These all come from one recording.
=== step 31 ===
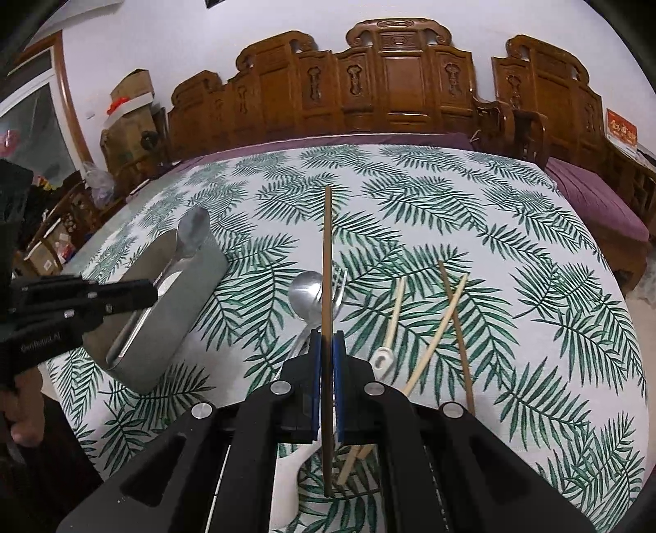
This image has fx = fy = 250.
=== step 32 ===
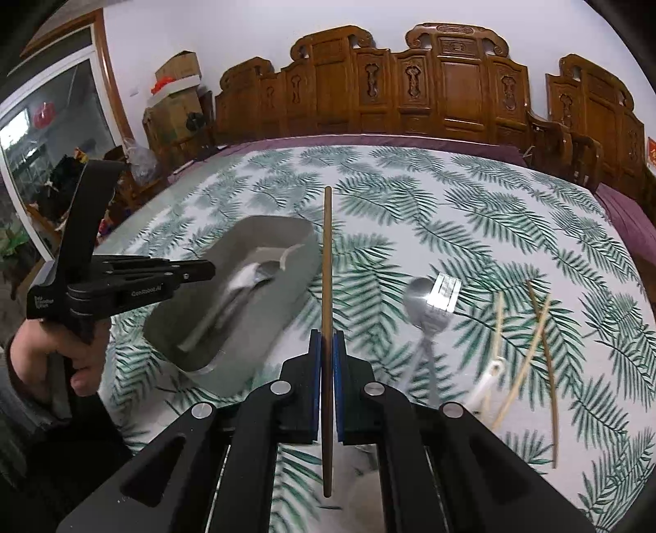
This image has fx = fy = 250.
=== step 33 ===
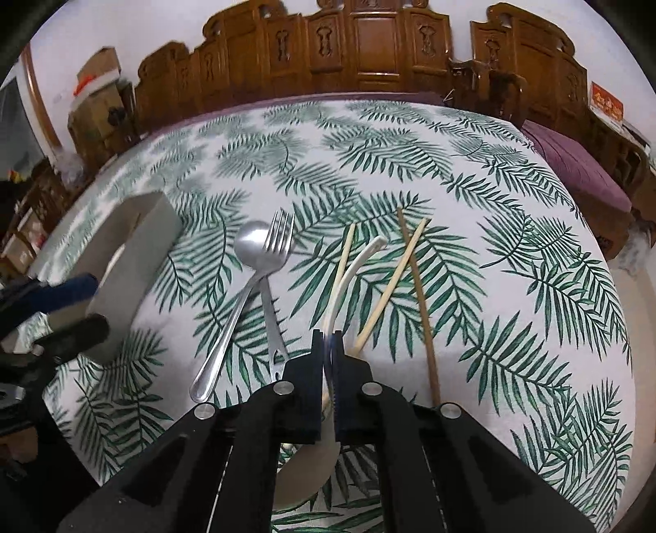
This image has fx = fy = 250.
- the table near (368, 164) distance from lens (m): 0.30
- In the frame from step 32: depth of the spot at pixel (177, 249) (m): 0.42
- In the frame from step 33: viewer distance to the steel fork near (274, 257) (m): 0.22
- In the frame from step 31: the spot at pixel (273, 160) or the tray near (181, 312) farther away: spot at pixel (273, 160)
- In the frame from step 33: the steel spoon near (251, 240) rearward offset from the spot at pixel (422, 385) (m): 0.07
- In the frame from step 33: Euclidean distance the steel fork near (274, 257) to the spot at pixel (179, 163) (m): 0.41
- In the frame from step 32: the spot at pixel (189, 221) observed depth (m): 0.50
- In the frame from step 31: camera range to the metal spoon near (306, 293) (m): 0.23
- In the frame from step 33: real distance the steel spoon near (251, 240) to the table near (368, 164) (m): 0.19
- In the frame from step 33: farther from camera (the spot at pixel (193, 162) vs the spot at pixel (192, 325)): spot at pixel (193, 162)
